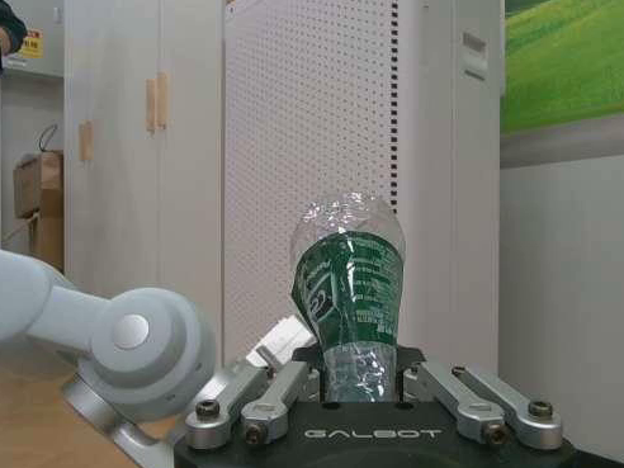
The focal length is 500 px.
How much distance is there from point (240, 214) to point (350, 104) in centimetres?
39.6

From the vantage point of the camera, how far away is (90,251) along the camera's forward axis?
208.9 centimetres

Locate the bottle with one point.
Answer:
[351, 286]

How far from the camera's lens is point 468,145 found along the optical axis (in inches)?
33.16

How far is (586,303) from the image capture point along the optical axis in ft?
3.320

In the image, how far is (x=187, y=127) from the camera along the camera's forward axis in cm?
136.6

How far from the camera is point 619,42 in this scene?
968 millimetres

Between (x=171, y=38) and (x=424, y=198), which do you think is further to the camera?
(x=171, y=38)

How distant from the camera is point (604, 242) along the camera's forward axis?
3.237ft

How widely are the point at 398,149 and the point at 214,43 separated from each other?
0.700 m

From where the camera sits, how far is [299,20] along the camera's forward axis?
93.3 centimetres

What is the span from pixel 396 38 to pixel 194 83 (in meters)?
0.729

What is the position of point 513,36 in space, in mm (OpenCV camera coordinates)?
(471, -465, 1149)

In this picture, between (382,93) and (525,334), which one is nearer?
(382,93)

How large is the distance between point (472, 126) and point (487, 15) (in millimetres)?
214

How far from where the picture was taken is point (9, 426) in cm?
135.6

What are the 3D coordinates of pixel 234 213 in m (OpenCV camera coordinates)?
(-0.175, -0.046, 1.126)

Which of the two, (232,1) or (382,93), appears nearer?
(382,93)
